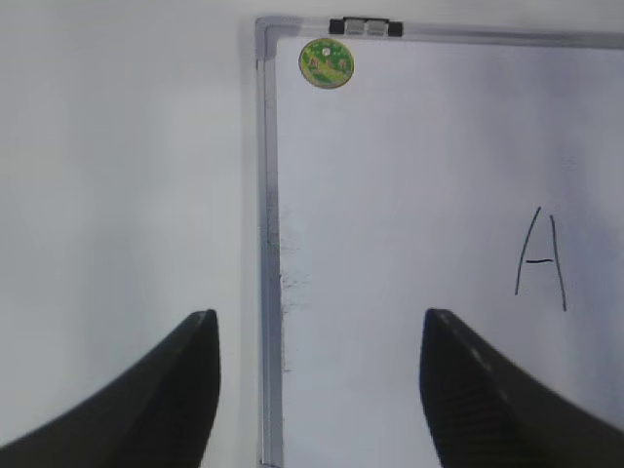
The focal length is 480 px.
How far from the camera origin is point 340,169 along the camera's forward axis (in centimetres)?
44.0

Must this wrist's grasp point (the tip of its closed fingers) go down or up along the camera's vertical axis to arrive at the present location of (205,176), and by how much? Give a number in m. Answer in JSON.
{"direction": "up", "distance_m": 0.068}

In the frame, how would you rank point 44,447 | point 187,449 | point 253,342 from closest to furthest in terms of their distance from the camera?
point 44,447 → point 187,449 → point 253,342

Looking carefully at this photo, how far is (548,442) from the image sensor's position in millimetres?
66

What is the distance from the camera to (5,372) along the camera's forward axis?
14.43 inches

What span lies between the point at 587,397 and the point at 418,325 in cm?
15.7

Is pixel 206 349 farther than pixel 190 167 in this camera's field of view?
No

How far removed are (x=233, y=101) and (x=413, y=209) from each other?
0.19 m

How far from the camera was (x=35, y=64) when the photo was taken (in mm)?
431

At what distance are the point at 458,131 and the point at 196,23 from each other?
0.890 feet

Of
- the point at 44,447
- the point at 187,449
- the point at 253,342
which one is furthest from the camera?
the point at 253,342

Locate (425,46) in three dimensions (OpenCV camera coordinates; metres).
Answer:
(0.114, -0.171, 0.483)

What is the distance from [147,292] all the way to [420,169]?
26.5 centimetres

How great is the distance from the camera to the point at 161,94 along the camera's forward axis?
1.440 ft

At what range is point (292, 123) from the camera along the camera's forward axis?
0.45 metres

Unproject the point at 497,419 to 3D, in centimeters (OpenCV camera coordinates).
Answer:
(2.9, 3.2, 7.7)

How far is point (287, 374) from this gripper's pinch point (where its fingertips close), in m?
0.29

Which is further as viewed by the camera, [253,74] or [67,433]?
[253,74]

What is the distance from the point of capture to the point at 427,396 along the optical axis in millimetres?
114

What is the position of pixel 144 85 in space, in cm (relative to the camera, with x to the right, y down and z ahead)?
(-15.2, -12.0, 43.9)

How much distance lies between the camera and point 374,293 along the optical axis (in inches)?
16.32

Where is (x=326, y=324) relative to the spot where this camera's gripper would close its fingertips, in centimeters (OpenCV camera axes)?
(0.9, 5.8, 28.3)

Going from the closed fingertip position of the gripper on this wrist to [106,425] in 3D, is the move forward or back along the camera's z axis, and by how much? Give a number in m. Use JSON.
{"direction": "back", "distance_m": 0.050}

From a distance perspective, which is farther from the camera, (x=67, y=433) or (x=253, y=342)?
(x=253, y=342)

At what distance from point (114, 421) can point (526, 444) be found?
59mm

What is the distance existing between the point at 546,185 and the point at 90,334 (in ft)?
1.39

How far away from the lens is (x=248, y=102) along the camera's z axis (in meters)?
0.45
